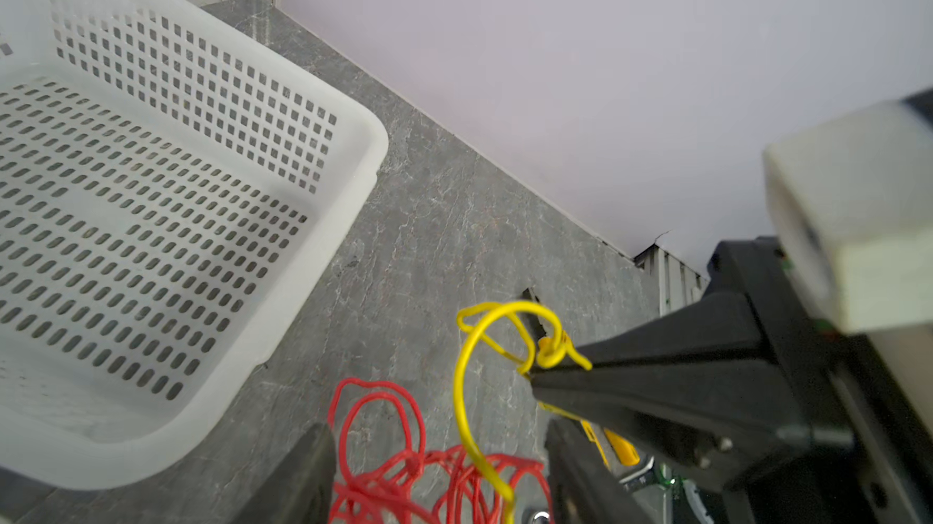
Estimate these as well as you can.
Is the basket at (x=148, y=179) beyond where the jaws end up after a 400 millimeters advance along their pointing direction? True or false?

false

How far left/right must the TCP travel to sit in line with the basket at (x=148, y=179) (millimetres)? Tell me briefly.

To be in line with the basket at (x=148, y=179), the fingertips should slide 233 millimeters left.

